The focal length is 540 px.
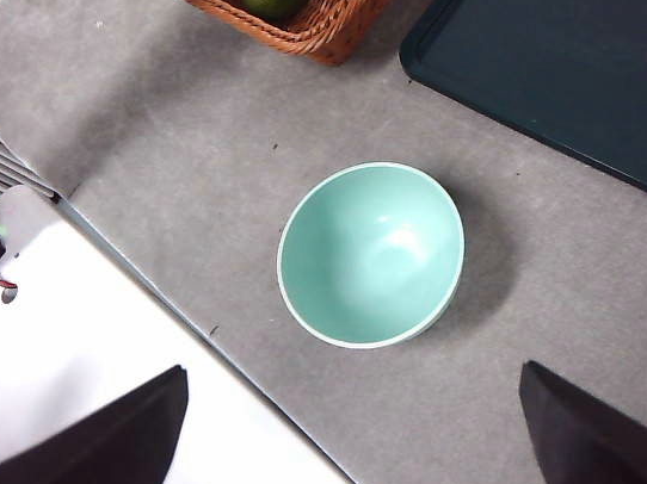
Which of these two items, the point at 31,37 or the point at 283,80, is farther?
the point at 31,37

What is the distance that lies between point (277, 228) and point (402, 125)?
0.128 metres

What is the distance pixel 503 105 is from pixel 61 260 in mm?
410

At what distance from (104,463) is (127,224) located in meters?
0.433

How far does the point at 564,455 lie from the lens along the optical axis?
0.098 m

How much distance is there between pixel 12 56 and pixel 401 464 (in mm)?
650

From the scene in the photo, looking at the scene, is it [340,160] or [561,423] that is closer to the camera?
[561,423]

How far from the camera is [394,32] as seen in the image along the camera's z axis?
1.488 ft

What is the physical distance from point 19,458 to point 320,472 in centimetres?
29.2

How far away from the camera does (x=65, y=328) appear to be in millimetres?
482

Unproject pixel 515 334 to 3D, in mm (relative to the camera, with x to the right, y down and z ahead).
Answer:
(120, 58, 331)

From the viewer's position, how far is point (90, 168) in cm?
54.4

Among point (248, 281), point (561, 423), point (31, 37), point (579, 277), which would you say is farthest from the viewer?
point (31, 37)

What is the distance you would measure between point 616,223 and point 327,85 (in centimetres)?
25.6

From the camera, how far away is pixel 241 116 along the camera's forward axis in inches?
19.28

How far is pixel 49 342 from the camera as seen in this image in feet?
1.584

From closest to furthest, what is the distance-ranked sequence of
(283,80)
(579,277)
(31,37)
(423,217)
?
1. (579,277)
2. (423,217)
3. (283,80)
4. (31,37)

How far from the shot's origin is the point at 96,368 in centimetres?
45.3

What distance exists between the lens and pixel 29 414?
1.522 ft

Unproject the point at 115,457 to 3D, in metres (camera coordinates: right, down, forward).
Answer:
(-0.035, 0.036, 0.093)

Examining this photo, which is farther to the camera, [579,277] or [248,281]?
[248,281]

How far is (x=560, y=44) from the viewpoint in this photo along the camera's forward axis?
0.385m

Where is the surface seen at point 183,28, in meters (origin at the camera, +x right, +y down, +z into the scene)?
(-0.142, -0.219, 0.564)
